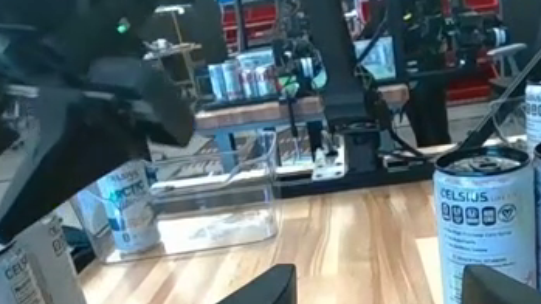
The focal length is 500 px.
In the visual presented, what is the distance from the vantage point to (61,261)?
34.9 centimetres

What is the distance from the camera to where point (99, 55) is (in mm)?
303

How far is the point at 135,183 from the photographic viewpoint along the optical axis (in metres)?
0.643

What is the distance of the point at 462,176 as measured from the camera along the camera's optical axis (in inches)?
10.11

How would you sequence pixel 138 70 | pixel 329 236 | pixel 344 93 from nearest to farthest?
pixel 138 70 → pixel 329 236 → pixel 344 93

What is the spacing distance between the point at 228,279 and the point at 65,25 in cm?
33.1

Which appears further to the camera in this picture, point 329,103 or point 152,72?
point 329,103

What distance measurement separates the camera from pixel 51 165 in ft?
0.873

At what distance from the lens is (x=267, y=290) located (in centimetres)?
8.8

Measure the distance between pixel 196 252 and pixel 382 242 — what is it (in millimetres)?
236

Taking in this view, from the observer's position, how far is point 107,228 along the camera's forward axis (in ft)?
2.186

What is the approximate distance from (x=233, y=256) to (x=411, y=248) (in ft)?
0.696

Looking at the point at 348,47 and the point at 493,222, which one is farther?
the point at 348,47

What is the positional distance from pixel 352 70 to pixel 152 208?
316mm

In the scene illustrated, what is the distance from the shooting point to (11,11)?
10.64 inches

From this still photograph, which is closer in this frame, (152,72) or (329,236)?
(152,72)

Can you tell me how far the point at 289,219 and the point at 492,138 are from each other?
1.066 ft

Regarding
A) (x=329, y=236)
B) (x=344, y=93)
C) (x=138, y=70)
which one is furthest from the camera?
(x=344, y=93)

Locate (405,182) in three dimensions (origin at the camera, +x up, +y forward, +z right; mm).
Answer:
(-46, 749, 207)

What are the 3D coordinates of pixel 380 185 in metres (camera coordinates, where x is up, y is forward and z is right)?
(-0.051, 0.758, 0.170)

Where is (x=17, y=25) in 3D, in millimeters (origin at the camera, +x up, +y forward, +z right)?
(61, 274, -123)

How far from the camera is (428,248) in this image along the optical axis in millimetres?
517

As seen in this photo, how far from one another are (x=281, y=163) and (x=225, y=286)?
38.3 cm
